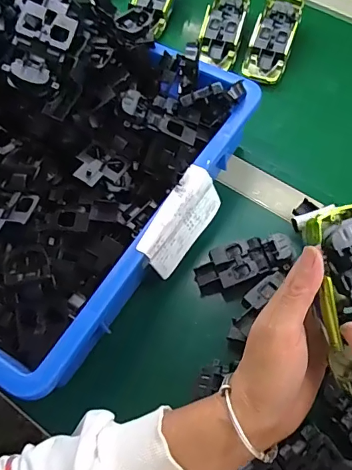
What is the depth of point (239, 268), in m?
0.432
